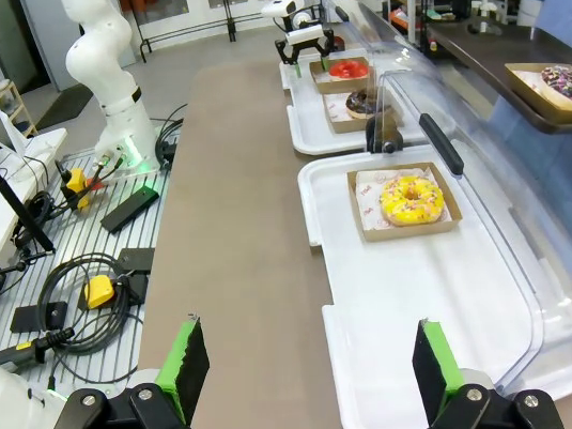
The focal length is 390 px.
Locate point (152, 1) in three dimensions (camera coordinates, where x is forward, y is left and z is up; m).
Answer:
(3.415, 1.382, 2.195)

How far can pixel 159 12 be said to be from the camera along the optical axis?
3544mm

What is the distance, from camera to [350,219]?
561 millimetres

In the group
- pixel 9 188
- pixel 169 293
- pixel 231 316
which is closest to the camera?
pixel 231 316

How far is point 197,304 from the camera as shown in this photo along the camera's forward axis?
1.633ft

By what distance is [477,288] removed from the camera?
44.4cm

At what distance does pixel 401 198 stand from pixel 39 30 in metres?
4.364

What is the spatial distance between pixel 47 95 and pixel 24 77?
67.1 cm

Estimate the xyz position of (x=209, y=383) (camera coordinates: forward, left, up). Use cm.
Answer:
(41.3, 9.0, -19.5)

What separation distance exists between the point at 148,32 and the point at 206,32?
2.126 ft

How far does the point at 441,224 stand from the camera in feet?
1.650

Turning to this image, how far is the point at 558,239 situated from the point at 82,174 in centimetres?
101.1

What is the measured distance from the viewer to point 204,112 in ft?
2.910

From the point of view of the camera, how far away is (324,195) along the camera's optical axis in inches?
23.82

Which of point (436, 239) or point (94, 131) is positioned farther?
point (94, 131)

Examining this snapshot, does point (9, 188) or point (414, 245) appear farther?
point (9, 188)

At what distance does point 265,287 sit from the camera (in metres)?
0.504

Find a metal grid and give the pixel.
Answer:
(58,234)
